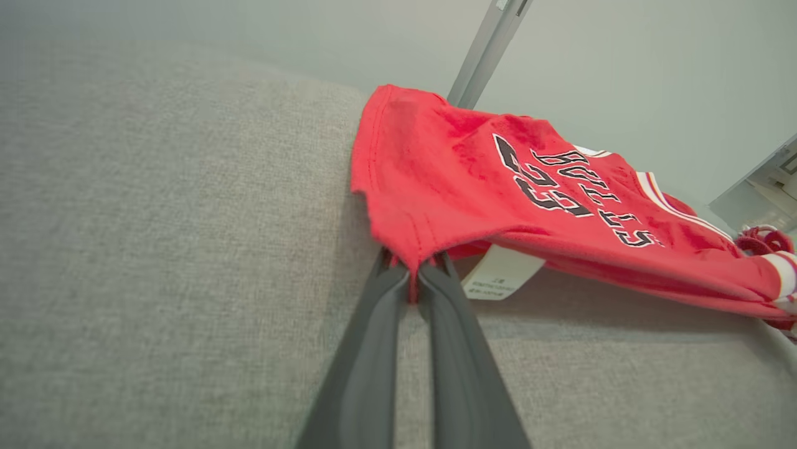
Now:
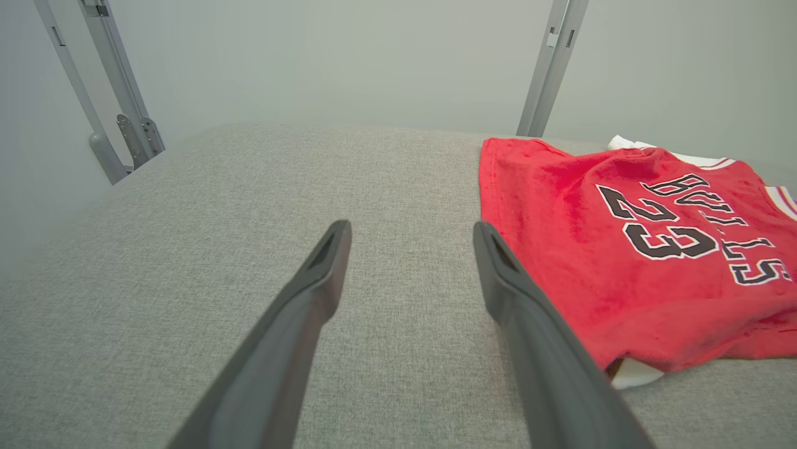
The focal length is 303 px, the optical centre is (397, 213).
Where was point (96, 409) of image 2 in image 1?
out of view
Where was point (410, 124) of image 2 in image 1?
[316, 67]
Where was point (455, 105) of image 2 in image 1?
[378, 54]
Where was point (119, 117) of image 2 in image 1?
out of view
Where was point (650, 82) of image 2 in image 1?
[589, 77]
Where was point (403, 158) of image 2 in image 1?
[271, 130]
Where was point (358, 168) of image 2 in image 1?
[169, 141]
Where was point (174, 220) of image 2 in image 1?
out of view
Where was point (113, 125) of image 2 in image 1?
out of view
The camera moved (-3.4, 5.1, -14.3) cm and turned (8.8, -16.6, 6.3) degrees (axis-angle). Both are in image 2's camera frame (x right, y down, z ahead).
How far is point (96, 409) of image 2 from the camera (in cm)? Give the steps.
Match in image 1: out of view, so can't triangulate
Depth by eye ≈ 15.4 cm
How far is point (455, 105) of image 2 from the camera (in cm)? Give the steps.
Match in image 1: (378, 54)
Lens distortion: small
Without the rotation = (378, 54) rotated by (-8.8, 16.6, -6.3) degrees = (451, 106)
Shift in x = 451 - 455 = -4 px, too small to triangulate
Depth by eye ≈ 75.2 cm
